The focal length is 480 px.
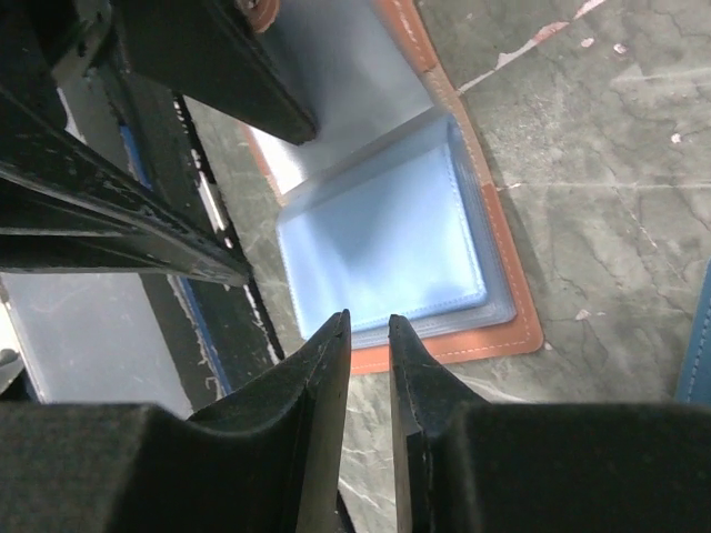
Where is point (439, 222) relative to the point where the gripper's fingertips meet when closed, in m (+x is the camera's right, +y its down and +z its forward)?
(0.024, -0.032, 0.009)

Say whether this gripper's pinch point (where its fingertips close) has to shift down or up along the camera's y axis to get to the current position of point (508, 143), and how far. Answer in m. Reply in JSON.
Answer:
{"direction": "up", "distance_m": 0.058}

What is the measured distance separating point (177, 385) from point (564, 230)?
302 mm

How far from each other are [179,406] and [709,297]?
0.344m

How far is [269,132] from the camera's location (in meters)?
0.196

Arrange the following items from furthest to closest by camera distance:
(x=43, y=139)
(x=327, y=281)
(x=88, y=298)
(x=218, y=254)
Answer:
(x=88, y=298) → (x=327, y=281) → (x=218, y=254) → (x=43, y=139)

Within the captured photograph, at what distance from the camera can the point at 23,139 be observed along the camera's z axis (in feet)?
0.363

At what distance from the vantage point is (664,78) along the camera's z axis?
0.396 ft

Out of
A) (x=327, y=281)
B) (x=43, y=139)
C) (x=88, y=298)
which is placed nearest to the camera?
(x=43, y=139)

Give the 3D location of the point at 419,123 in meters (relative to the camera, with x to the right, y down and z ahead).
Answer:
(0.022, -0.049, 0.165)

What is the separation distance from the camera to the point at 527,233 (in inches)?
6.17

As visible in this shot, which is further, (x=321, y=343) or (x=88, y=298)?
(x=88, y=298)

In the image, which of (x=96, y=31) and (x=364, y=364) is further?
(x=96, y=31)

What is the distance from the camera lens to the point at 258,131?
223 mm

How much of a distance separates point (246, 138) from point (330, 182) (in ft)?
0.239

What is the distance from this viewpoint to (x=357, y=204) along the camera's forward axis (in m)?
0.181

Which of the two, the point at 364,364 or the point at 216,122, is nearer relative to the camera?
the point at 364,364

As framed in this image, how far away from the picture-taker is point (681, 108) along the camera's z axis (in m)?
0.120

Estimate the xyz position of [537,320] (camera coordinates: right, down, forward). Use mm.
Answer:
(62, 18, 162)

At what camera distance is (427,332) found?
18.1 cm

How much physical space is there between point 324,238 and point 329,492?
0.114 meters

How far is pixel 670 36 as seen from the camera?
117 mm

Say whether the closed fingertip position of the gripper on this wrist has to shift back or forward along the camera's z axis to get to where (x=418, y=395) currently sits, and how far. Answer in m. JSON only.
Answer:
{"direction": "back", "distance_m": 0.068}

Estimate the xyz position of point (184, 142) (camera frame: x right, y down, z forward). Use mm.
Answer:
(-96, -70, 277)

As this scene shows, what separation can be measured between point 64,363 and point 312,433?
1.836 feet

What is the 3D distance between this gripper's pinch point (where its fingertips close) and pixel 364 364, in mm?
74
